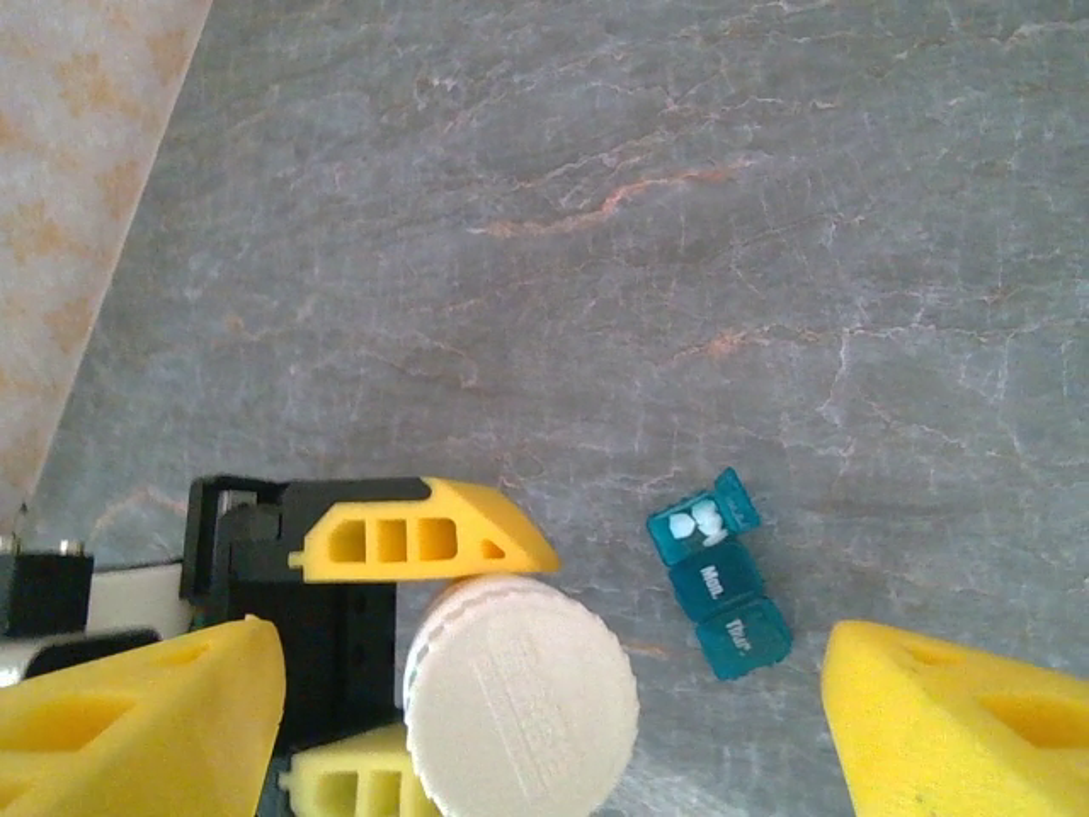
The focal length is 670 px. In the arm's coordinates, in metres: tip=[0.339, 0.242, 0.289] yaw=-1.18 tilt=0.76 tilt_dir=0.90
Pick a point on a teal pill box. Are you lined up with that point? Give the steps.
Teal pill box: pixel (720, 599)
Where the gripper would land if it went straight down: (617, 629)
Error right in the picture ≈ -0.026 m (as if seen from straight overhead; perspective puts the point's pixel right of the landing spot)
Error up in the picture ≈ -0.014 m (as if seen from straight overhead; perspective puts the point's pixel above the landing spot)
Picture right, in the arm's axes = (cos(yaw), sin(yaw)) = (cos(-1.18), sin(-1.18)) = (0.381, -0.925)
Picture up, in the arm's axes = (-sin(yaw), cos(yaw)) = (0.925, 0.381)
Move = error right * picture right + error up * picture up = -0.026 * (0.381, -0.925) + (-0.014) * (0.925, 0.381) = (-0.023, 0.019) m
Goal = tip + move = (0.339, 0.242) + (-0.023, 0.019) = (0.316, 0.261) m
Distance to move = sqrt((-0.023)^2 + 0.019^2) = 0.030 m
Lined up (within 0.02 m)? 0.030 >= 0.02, so no
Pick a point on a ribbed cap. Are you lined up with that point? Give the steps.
Ribbed cap: pixel (519, 698)
Where the gripper would land if it went straight down: (617, 629)
Error right in the picture ≈ -0.015 m
Error up in the picture ≈ -0.011 m
Picture right, in the arm's axes = (cos(yaw), sin(yaw)) = (cos(-1.18), sin(-1.18)) = (0.381, -0.925)
Picture up, in the arm's axes = (-sin(yaw), cos(yaw)) = (0.925, 0.381)
Move = error right * picture right + error up * picture up = -0.015 * (0.381, -0.925) + (-0.011) * (0.925, 0.381) = (-0.016, 0.010) m
Goal = tip + move = (0.339, 0.242) + (-0.016, 0.010) = (0.323, 0.252) m
Distance to move = sqrt((-0.016)^2 + 0.010^2) = 0.019 m
Lined up (within 0.02 m)? 0.019 < 0.02, so yes
